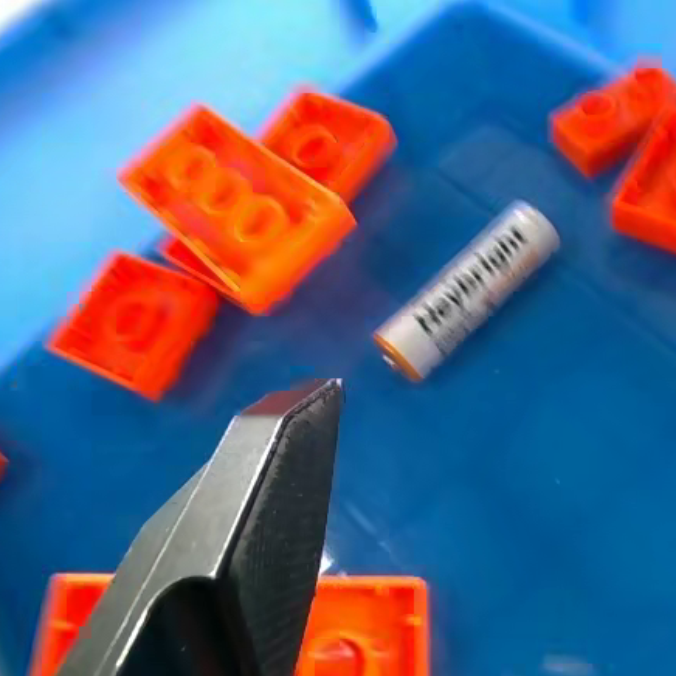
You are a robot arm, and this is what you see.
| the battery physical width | 16 millimetres. |
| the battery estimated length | 50 millimetres. |
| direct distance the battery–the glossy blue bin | 51 millimetres. |
